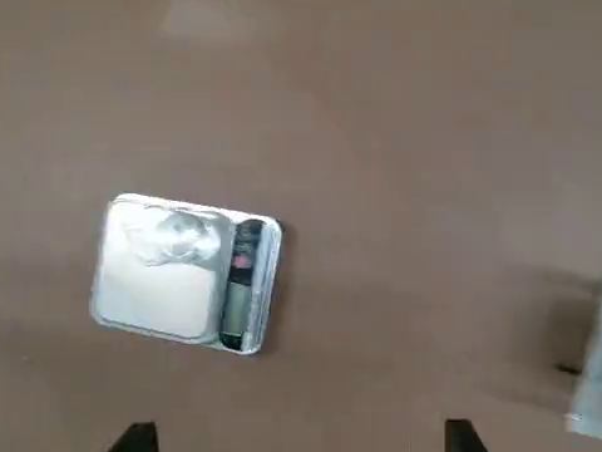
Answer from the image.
In the real scene, pixel (167,327) and pixel (359,112) are separated by 30.7 cm, point to point.
Along the camera's viewing axis, pixel (335,305) is 50.9 cm out.
The camera is separated from pixel (167,327) by 52.3 cm.
